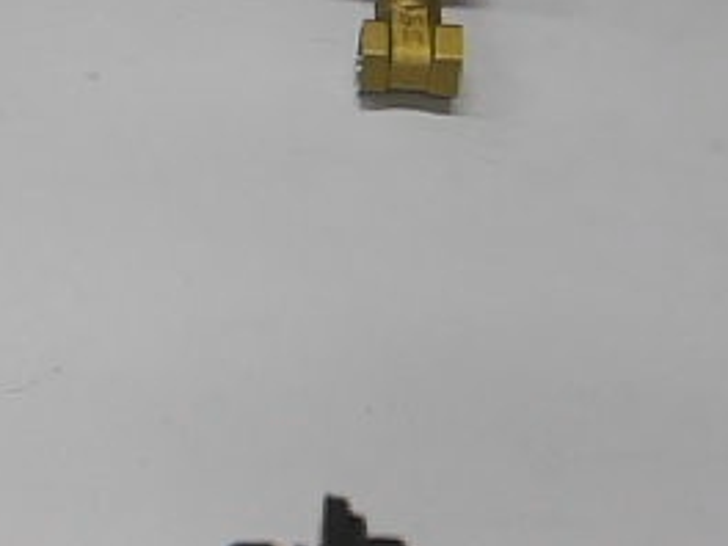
In this picture, how far from the camera is pixel 354,252, in metres? Answer in a sentence.
The distance from the camera to pixel 354,252 is 0.419 meters.
Which has the lower depth value, pixel 417,544 or pixel 67,202? Answer in a sentence.
Of pixel 417,544 and pixel 67,202, the one in front from the camera's view is pixel 417,544.
For this image, is pixel 288,42 less than 1 meter away from the camera? Reply YES or NO.
YES
From the camera, how far is pixel 461,86, in metres? Answer in a sentence.
The depth of pixel 461,86 is 0.475 meters.
Range to pixel 384,133, in metres? Answer in a sentence.
Measured from the camera, pixel 384,133 is 0.456 meters away.
In this picture, how far from the camera is pixel 56,508, in metres? Answer in a sentence.
In this image, the depth of pixel 56,508 is roughly 0.349 meters.
Calculate the distance from pixel 461,86 to pixel 417,544. In metres, please. Answer in a sentence.
Going straight from pixel 461,86 to pixel 417,544 covers 0.184 meters.
